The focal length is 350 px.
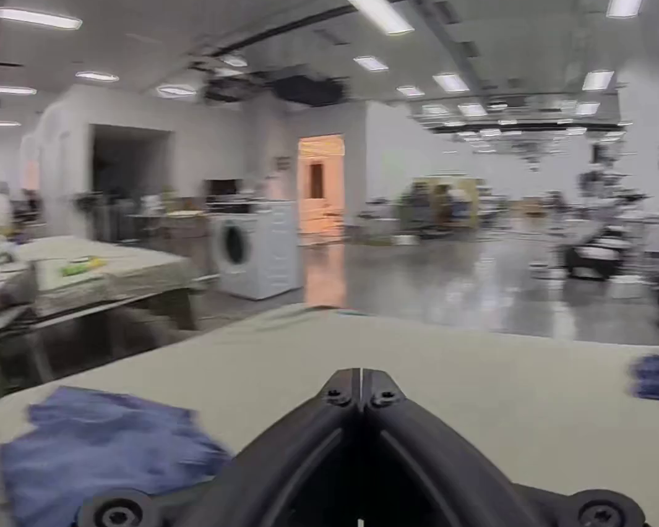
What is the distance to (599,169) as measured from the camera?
2.999 metres

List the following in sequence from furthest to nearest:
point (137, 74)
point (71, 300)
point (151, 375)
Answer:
point (137, 74), point (71, 300), point (151, 375)

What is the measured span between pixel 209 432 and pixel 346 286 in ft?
9.990

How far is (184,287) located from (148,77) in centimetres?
736.8

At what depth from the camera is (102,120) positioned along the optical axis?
532.1cm

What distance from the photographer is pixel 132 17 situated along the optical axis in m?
5.521

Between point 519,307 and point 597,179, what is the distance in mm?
1845

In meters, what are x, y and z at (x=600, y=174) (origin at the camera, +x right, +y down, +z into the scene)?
(2.941, -0.911, 2.983)

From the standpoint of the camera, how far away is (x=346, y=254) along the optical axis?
5567 millimetres

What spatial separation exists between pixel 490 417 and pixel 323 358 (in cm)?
45.7

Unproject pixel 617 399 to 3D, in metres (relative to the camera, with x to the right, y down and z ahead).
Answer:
(0.611, 0.317, 0.557)

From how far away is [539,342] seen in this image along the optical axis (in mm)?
918

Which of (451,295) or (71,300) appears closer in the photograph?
(71,300)

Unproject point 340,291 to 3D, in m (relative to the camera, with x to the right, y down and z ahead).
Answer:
(0.101, 0.276, 3.440)

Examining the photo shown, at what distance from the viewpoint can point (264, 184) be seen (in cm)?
720.6

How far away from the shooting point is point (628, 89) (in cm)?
389.1

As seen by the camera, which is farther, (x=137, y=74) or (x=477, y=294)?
(x=137, y=74)

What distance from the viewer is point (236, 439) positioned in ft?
1.884

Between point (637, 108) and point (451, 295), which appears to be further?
point (637, 108)

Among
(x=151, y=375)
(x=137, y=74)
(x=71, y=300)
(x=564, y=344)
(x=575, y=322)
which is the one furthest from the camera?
(x=137, y=74)

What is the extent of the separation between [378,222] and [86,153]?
579.6 centimetres

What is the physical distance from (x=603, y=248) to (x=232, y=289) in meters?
4.107

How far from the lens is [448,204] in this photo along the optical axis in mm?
6764
